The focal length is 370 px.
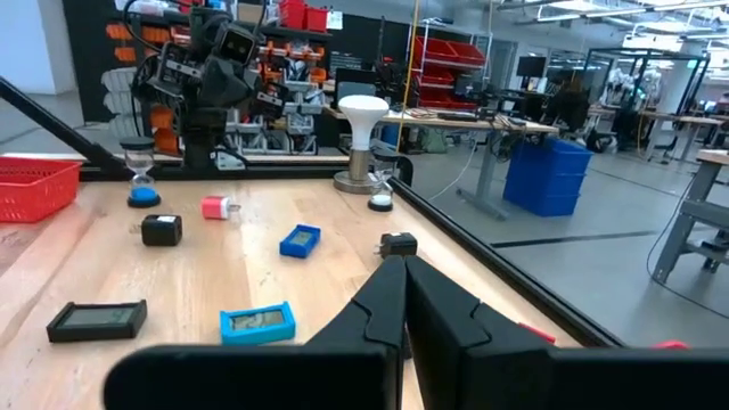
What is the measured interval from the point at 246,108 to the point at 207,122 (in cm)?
17.7

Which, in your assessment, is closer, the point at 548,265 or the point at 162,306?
the point at 162,306

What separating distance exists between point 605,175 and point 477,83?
2121mm

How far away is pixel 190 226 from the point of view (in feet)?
1.70

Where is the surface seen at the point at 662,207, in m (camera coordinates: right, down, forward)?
(3.118, 0.000, 3.835)

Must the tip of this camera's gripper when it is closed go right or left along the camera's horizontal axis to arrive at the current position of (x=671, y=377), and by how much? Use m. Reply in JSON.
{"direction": "right", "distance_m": 0.019}

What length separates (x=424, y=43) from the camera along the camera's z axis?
5.13m

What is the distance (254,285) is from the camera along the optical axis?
402 mm

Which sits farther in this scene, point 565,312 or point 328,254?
point 328,254

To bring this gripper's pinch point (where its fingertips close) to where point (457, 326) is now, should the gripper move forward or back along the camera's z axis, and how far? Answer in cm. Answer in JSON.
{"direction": "back", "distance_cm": 4.5}

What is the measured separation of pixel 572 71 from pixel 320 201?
228.23 inches

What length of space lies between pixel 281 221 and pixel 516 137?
3168mm

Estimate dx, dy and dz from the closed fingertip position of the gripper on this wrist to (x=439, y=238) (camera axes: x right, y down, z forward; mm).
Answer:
(101, 28, 449)

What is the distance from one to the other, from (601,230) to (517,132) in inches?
44.66

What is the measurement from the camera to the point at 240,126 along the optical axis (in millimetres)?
2318

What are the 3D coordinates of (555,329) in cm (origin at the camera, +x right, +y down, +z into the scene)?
(19.6, 12.6, 37.9)

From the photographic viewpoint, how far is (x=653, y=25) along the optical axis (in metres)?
4.93

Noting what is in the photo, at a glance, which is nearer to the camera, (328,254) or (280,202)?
(328,254)

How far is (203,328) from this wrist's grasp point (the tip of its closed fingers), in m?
0.29

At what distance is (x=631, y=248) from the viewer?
9.110 feet

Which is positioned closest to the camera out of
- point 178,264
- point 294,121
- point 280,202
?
point 178,264

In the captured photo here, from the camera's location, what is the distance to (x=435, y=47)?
17.144ft

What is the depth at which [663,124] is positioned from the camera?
5493mm

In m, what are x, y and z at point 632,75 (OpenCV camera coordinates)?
(3.821, -1.887, 5.220)

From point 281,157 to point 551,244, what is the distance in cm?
247.4

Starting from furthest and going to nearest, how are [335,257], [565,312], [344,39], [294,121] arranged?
1. [344,39]
2. [294,121]
3. [335,257]
4. [565,312]

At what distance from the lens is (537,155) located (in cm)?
324.2
